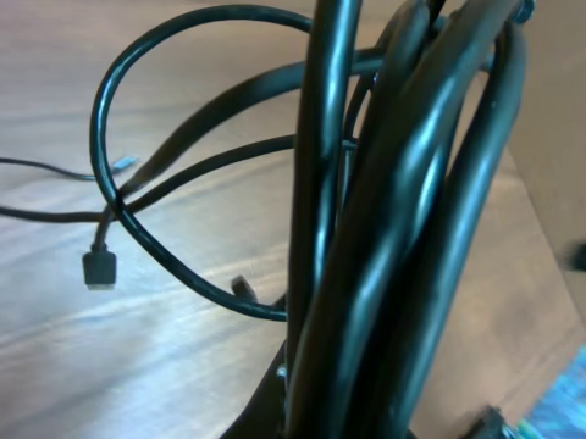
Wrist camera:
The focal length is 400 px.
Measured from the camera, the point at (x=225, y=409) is 44.5 cm away.
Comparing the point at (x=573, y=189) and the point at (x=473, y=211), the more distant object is the point at (x=573, y=189).
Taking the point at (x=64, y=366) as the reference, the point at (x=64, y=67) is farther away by 8.1 cm.
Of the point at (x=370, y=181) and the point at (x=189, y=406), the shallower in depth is the point at (x=370, y=181).
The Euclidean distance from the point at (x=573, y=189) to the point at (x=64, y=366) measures 94.8 cm.
